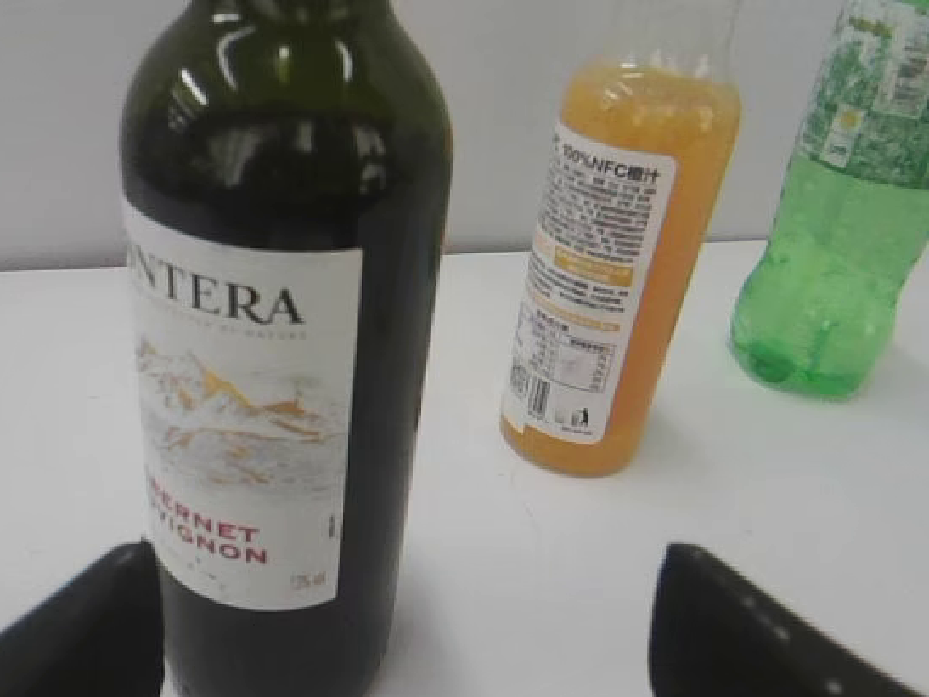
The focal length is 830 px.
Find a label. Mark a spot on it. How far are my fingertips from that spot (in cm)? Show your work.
Where the fingertips would meet: at (405, 609), depth ≈ 12.0 cm
Label: at (607, 199), depth ≈ 26.8 cm
Ahead = object depth - fingertip depth = 26.8 - 12.0 = 14.8 cm
Right of the fingertips ≈ 6.7 cm
Down from the fingertips ≈ -9.2 cm
Straight-line distance = √(ahead² + right² + down²) = √(14.8² + 6.7² + (-9.2)²) = 18.7 cm
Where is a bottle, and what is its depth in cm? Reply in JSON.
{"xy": [651, 111], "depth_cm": 25.2}
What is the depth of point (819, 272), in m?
0.37
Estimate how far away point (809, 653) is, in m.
0.09
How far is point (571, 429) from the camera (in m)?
0.31
